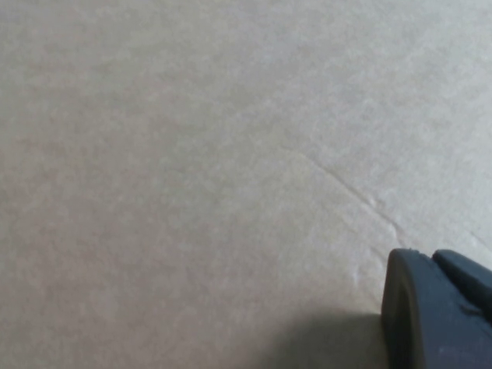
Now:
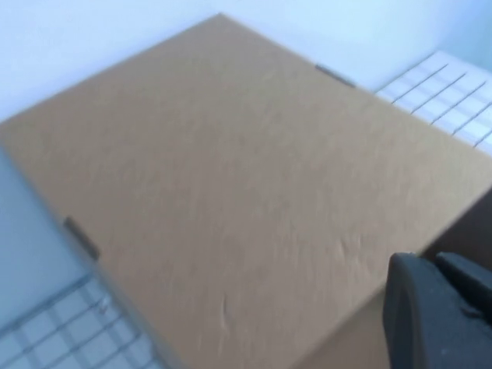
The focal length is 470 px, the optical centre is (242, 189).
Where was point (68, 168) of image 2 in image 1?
out of view
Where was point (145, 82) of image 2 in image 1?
out of view
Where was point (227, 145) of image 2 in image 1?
[218, 26]
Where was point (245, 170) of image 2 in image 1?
[262, 77]
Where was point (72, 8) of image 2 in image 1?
out of view
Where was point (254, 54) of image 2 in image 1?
out of view
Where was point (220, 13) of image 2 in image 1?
out of view
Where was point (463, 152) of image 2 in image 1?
out of view
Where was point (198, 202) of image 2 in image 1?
[161, 137]
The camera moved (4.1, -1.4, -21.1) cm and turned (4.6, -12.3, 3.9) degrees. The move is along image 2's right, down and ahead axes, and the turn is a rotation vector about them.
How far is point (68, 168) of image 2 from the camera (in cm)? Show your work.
Same point in image 1: out of view, so can't triangulate
Depth ≈ 40.4 cm
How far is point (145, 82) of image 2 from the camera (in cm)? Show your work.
Same point in image 1: out of view, so can't triangulate
Depth ≈ 47.2 cm
